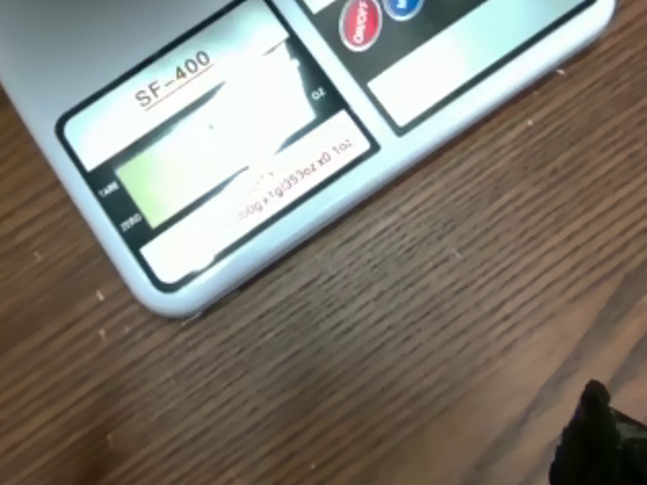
How wide does the hand have to open to take the display at (x=220, y=132), in centimeters?
That'd be about 6.7 cm.
what is distance of the display at (x=220, y=132) to the camera
Report lengths in centimeters.
The camera is 17.6 cm from the display at (x=220, y=132).
What is the distance between the white scale at (x=235, y=81) and the display at (x=220, y=132), measured point to point, in centimeters?
I'd say 1.4 cm.
